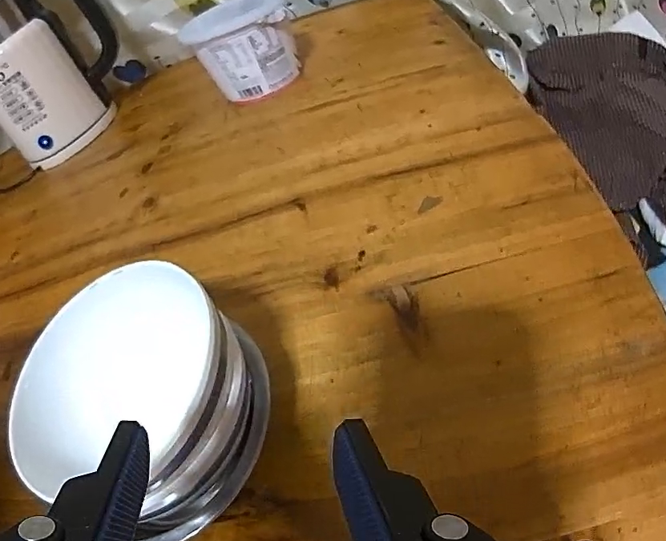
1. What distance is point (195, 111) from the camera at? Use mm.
503 millimetres
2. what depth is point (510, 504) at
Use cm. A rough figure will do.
17 centimetres
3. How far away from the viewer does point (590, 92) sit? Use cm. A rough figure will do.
59 centimetres
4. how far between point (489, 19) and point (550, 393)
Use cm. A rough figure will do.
55 centimetres
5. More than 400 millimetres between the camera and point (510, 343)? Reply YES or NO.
NO
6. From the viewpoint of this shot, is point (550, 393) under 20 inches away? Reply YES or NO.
YES
